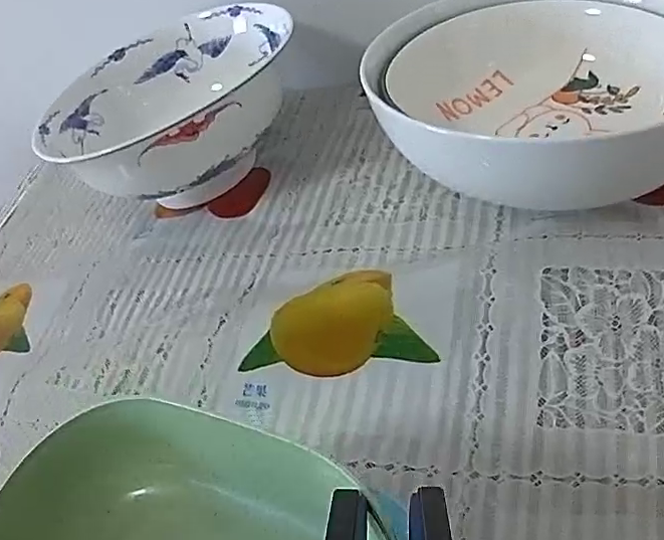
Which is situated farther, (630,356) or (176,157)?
(176,157)

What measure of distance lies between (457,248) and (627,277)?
8.3 centimetres

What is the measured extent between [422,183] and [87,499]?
0.248 meters

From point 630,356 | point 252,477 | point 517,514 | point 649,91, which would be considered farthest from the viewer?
point 649,91

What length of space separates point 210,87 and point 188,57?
3.0 cm

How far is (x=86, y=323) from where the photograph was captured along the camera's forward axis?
34.3 centimetres

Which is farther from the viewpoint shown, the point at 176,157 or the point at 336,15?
the point at 336,15

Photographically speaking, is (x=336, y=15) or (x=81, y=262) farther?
(x=336, y=15)

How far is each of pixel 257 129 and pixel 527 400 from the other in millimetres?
219

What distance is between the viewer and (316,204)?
14.00 inches

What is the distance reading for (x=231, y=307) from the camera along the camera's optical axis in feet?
1.022

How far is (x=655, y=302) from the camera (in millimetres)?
237

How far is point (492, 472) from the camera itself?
0.212 meters

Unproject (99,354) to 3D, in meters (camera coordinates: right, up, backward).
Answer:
(-0.127, -0.043, -0.320)

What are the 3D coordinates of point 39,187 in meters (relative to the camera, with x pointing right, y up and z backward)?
(-0.253, 0.077, -0.494)

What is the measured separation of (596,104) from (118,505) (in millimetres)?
322

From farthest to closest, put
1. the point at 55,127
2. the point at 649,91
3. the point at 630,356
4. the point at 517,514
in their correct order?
the point at 55,127 > the point at 649,91 > the point at 630,356 > the point at 517,514

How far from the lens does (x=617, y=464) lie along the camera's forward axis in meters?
0.198

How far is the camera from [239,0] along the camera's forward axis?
433mm

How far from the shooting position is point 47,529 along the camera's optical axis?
6.21 inches

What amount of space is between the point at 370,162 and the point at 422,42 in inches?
3.15

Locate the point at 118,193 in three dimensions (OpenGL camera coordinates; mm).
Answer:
(-128, 48, -356)

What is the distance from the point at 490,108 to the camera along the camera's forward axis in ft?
1.168
